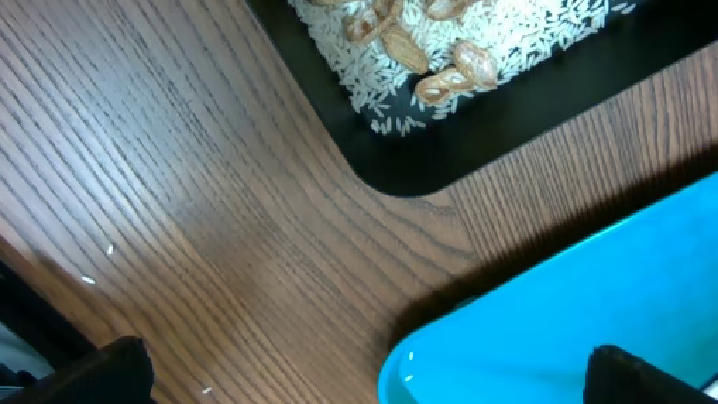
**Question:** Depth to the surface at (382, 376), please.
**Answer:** 25.1 cm

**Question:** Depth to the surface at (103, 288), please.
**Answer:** 23.0 cm

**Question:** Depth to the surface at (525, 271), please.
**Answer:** 22.4 cm

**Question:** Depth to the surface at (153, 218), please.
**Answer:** 21.4 cm

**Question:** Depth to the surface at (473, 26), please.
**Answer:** 17.8 cm

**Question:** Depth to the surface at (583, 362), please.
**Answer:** 27.2 cm

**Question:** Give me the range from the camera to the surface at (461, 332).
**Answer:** 25.4 cm

